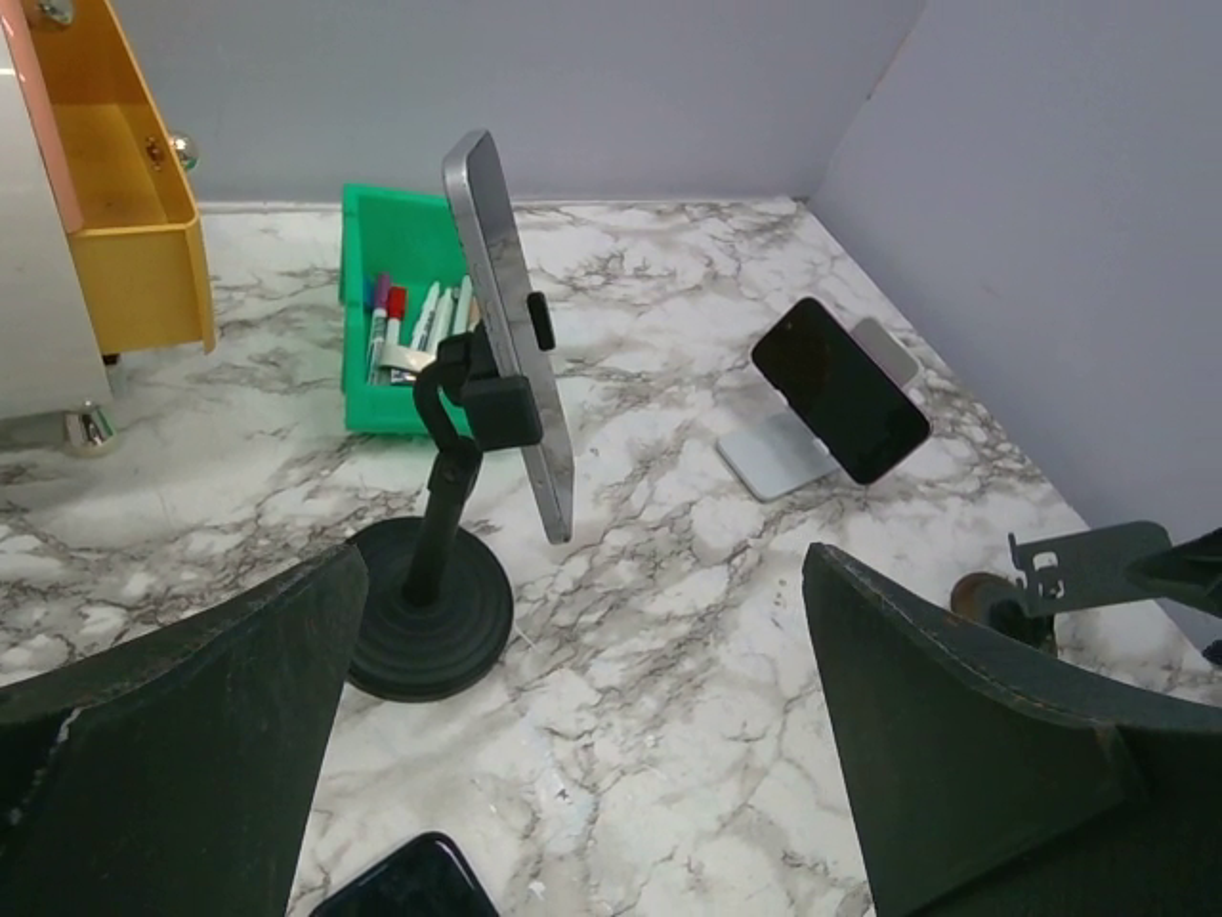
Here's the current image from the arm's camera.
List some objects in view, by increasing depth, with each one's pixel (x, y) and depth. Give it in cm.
1. silver tablet: [474, 182]; 22.7 cm
2. yellow drawer cabinet: [138, 255]; 31.9 cm
3. black tablet stand: [440, 606]; 42.4 cm
4. marker pen: [379, 318]; 54.9 cm
5. marker pen: [421, 333]; 55.2 cm
6. green plastic bin: [411, 237]; 55.9 cm
7. marker pen: [440, 329]; 56.1 cm
8. marker pen: [398, 295]; 56.5 cm
9. black smartphone: [823, 375]; 57.7 cm
10. silver phone stand: [778, 455]; 61.7 cm

